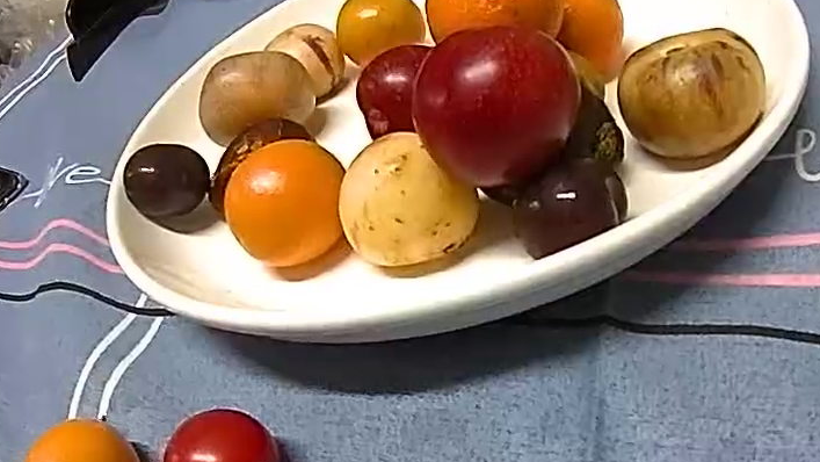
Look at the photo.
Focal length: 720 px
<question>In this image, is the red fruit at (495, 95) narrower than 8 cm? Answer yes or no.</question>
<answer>Yes.</answer>
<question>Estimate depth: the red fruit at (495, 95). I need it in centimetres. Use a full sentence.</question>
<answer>The distance between the lens and the red fruit at (495, 95) is 15.8 cm.</answer>
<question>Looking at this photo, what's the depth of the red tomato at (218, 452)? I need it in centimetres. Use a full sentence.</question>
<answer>The red tomato at (218, 452) is at a depth of 16.0 cm.</answer>
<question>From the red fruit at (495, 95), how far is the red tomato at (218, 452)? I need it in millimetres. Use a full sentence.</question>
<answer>Between the red fruit at (495, 95) and the red tomato at (218, 452), the distance is 106 mm.</answer>
